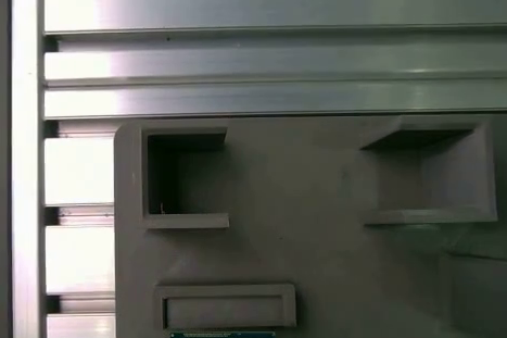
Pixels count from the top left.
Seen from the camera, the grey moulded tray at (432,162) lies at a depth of eighteen centimetres.
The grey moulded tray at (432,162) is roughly five centimetres across.
